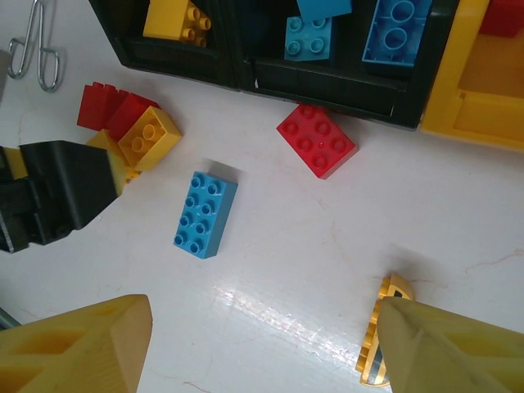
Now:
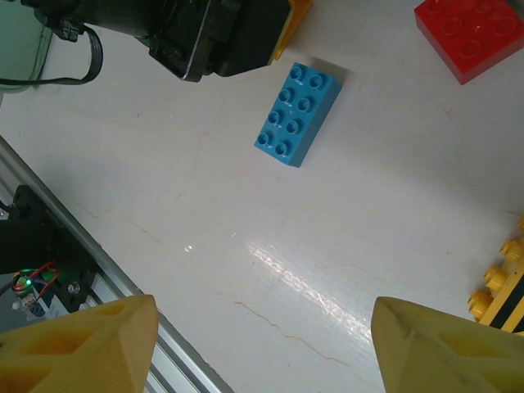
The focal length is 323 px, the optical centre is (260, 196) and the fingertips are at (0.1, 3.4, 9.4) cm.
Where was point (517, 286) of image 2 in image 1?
[378, 346]
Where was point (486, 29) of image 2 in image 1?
[326, 147]
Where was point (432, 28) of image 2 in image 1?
[291, 143]
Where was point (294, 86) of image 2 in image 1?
[197, 192]
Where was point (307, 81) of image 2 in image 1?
[206, 189]
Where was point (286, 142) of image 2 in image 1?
[198, 240]
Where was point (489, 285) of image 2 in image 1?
[364, 345]
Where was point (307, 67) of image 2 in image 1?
[204, 176]
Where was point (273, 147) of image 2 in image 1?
[188, 246]
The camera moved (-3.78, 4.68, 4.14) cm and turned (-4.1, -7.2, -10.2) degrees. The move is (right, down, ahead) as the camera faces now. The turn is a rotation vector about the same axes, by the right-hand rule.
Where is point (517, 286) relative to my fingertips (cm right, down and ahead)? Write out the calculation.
Match in image 1: (378, 346)
Lens distortion: small
Corrected for the turn = (378, 346) rotated by (4.1, 7.2, 10.2) degrees = (394, 348)
Shift in x = 394 - 517 = -123 px
Pixels from centre = 394 - 260 = 134 px
Depth = (focal length · move right - pixels from centre · move ahead) / shift = (323 · (-3.78) - 134 · 4.14) / (-123) = (-1220.94 - 554.76) / (-123) = -1775.7 / (-123) = 14.4 cm
Right of the camera ≈ 11.6 cm
Down from the camera ≈ 4.1 cm
From the fingertips = (right, down, depth) - fingertips = (11.6, 4.1, 14.4) - (0.1, 3.4, 9.4) = (11.5, 0.7, 5.0) cm
Between the fingers? no
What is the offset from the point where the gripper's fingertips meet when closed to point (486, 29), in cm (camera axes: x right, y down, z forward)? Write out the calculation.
Match in image 1: (326, 147)
Lens distortion: small
Corrected for the turn = (326, 147) rotated by (4.1, 7.2, 10.2) degrees = (381, 138)
Shift in y = 138 - 29 = 109 px
Pixels from centre = 138 - 196 = -58 px
Depth = (focal length · move down - pixels from centre · move ahead) / shift = (323 · 4.68 - (-58) · 4.14) / 109 = (1511.64 - (-240.12)) / 109 = 1751.76 / 109 = 16.1 cm
Right of the camera ≈ 11.4 cm
Down from the camera ≈ -8.4 cm
From the fingertips = (right, down, depth) - fingertips = (11.4, -8.4, 16.1) - (0.1, 3.4, 9.4) = (11.3, -11.8, 6.7) cm
Between the fingers? no
